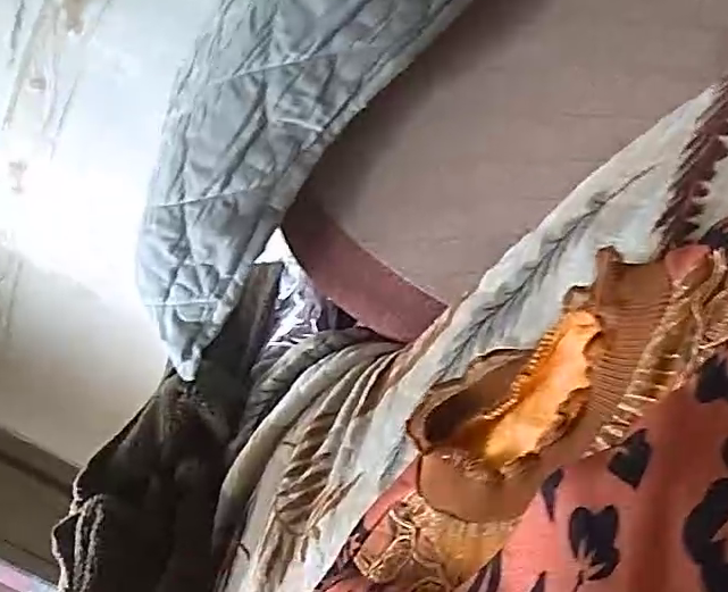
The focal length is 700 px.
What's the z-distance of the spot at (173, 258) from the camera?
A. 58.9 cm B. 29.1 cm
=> A. 58.9 cm
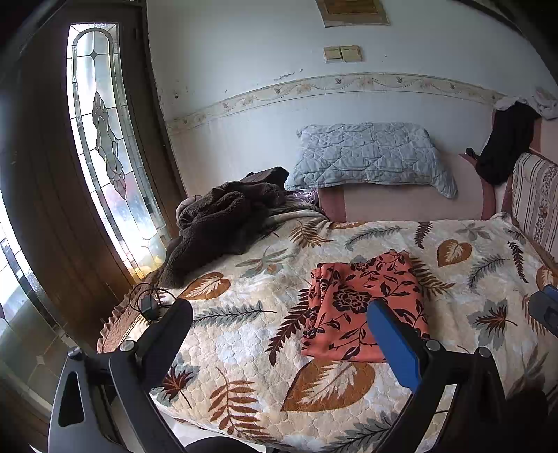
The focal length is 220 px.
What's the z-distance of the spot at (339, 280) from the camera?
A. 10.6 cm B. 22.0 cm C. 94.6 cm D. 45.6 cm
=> D. 45.6 cm
